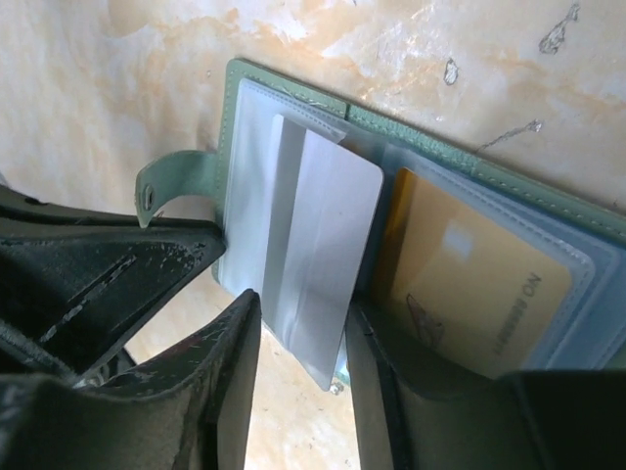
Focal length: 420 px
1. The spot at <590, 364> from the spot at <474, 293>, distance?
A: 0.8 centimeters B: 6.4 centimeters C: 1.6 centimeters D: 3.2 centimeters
D
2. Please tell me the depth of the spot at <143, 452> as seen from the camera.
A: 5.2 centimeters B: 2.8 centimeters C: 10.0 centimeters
A
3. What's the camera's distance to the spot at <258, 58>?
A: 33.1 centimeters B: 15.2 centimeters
B
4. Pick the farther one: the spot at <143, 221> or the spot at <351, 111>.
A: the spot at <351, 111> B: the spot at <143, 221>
B
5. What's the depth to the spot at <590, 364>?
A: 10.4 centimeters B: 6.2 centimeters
A
